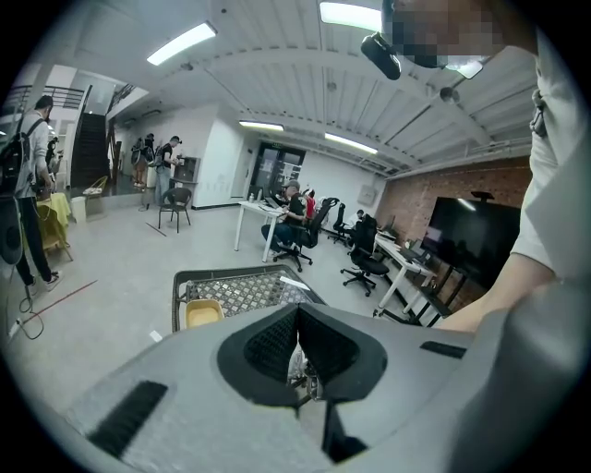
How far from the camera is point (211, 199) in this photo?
3.534 m

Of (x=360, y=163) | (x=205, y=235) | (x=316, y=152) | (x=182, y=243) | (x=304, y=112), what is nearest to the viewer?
(x=182, y=243)

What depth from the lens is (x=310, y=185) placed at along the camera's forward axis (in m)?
4.631

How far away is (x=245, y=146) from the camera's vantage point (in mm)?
4043

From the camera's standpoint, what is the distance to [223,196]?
4.041 m

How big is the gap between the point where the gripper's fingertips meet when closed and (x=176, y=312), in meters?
0.522

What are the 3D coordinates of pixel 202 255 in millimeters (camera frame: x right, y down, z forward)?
(-1220, 279, 1641)

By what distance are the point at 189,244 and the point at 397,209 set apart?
445.2cm

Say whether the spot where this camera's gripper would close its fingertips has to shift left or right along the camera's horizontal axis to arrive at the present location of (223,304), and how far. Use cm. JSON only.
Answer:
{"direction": "left", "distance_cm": 28.2}

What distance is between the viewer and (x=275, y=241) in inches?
83.43

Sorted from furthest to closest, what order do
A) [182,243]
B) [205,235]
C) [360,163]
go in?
[360,163], [205,235], [182,243]

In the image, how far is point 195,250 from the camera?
1.664 meters

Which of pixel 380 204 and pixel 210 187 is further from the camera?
pixel 380 204

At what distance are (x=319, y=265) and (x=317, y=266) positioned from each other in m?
0.090

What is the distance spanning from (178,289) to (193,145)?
12.780 feet

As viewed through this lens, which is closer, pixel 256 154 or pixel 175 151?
pixel 175 151

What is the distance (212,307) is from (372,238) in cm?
244.8

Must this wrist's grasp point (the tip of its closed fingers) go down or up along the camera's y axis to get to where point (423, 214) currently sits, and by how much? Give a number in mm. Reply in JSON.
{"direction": "up", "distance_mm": 437}

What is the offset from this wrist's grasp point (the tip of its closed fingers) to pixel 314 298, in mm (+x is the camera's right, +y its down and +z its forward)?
(90, 267, 540)

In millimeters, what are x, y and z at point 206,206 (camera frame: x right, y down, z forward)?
(-2452, -782, 3451)

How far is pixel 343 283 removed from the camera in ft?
6.612

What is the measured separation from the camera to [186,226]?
7.182 ft

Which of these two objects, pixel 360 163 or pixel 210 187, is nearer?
pixel 210 187

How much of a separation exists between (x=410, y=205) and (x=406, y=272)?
63.54 inches

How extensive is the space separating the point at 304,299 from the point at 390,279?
2.704 meters

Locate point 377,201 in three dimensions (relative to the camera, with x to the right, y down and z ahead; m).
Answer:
(2.777, -1.101, 4.210)

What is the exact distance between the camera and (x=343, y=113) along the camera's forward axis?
2.107 metres
